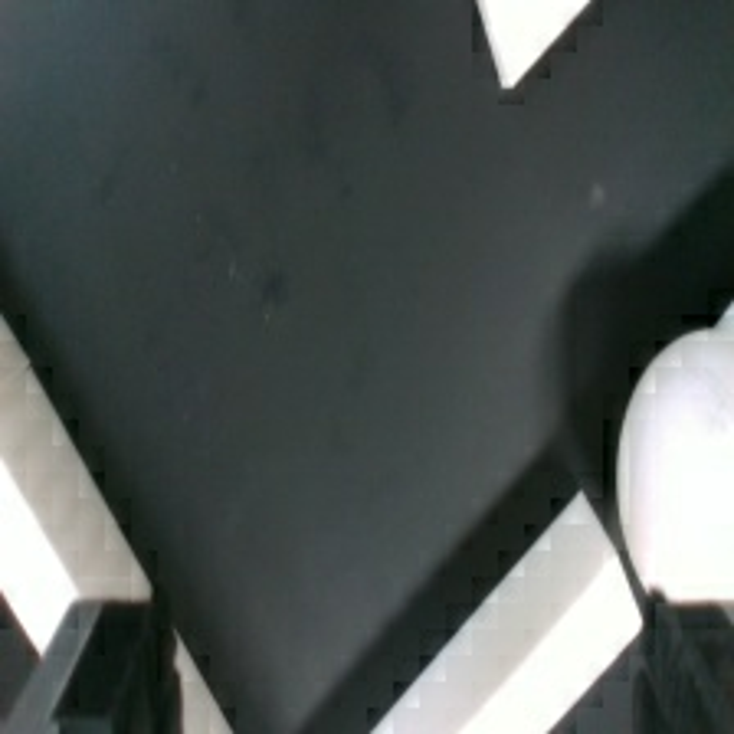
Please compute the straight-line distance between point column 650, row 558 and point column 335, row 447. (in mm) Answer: About 111mm apart.
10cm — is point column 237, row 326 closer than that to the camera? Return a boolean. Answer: false
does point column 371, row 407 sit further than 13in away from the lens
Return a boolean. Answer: false
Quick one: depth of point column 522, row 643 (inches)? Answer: Maybe 7.4in.
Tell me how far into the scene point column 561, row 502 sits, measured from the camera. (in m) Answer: About 0.211m.
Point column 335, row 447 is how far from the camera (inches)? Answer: Point column 335, row 447 sits about 8.0in away.
